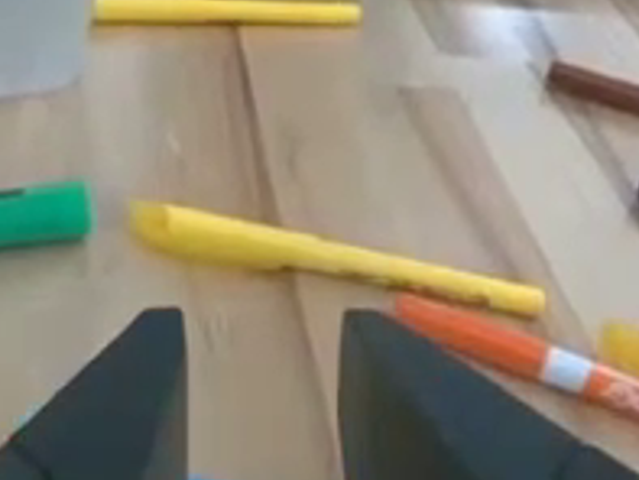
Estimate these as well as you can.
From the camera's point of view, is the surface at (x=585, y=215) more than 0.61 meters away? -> no
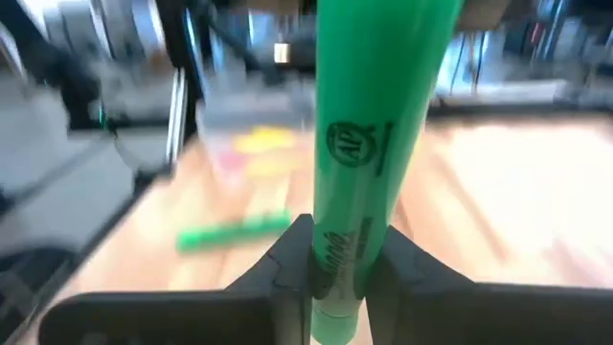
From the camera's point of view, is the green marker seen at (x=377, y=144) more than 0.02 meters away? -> yes
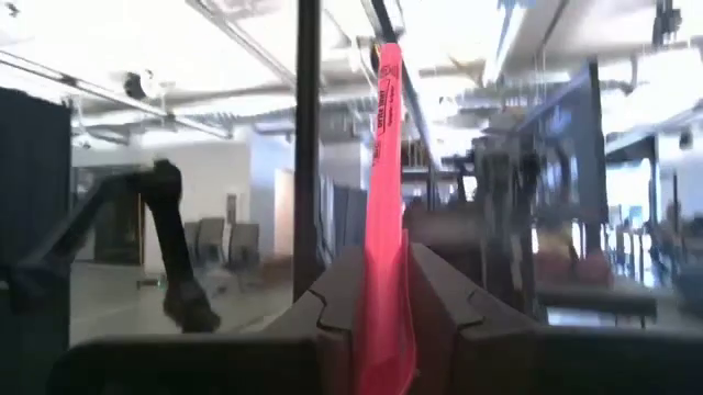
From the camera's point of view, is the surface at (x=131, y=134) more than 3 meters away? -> yes
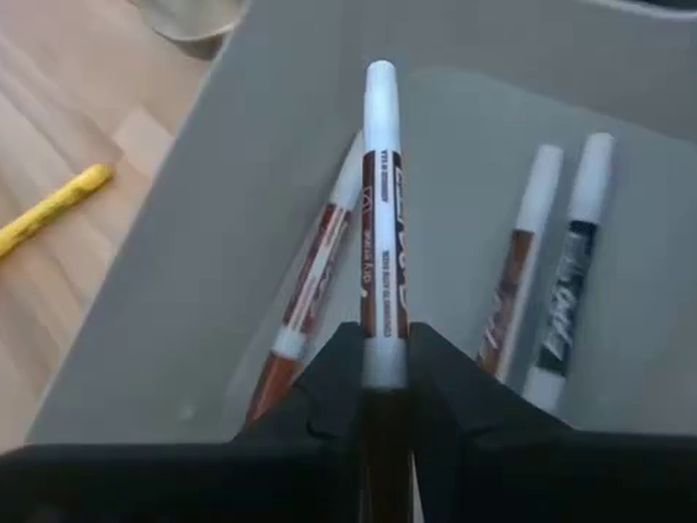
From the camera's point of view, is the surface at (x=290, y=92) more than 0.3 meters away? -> no
